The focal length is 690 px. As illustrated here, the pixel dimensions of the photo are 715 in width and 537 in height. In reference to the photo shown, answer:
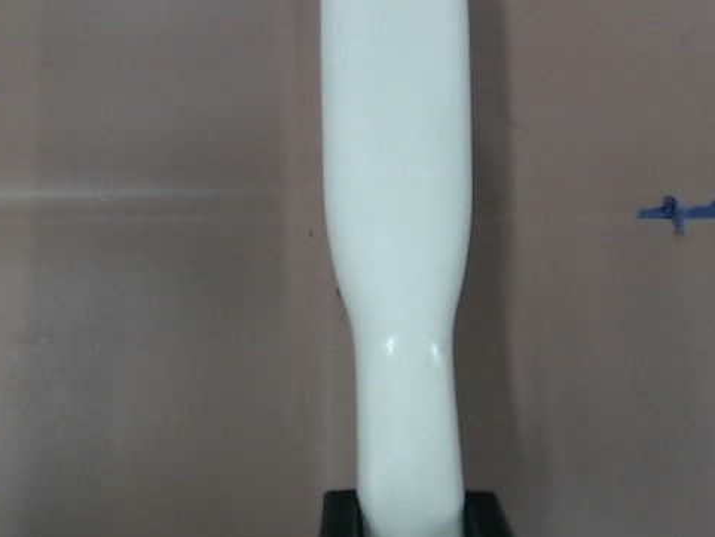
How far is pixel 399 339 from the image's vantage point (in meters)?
0.158

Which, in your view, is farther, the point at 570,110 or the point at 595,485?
the point at 570,110

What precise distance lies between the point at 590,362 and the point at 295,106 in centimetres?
15.7

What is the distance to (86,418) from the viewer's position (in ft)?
0.820

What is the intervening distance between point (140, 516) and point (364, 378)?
13.1 centimetres

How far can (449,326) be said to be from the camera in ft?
0.536

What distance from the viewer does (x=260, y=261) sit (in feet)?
0.879

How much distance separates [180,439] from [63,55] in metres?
0.161

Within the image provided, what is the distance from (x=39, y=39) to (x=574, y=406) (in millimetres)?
258

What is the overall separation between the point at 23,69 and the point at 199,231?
0.098 metres

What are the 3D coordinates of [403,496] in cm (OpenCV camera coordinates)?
(1.0, 5.0, 15.0)

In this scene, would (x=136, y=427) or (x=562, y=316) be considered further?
(x=562, y=316)

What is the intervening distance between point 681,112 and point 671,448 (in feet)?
0.465

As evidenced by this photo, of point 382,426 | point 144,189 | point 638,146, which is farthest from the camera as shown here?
point 638,146

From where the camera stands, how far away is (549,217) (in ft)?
0.922

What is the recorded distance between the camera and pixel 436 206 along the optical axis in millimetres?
166

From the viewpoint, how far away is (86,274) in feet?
0.860

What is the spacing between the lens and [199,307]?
0.860 feet

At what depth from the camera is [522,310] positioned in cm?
27.1

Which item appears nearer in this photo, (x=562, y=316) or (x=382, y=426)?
(x=382, y=426)

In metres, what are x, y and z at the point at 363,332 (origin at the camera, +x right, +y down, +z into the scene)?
(0.001, 0.015, 0.163)

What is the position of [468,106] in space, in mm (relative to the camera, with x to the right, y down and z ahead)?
(28, -41, 177)

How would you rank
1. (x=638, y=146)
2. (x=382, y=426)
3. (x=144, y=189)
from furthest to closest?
(x=638, y=146) → (x=144, y=189) → (x=382, y=426)
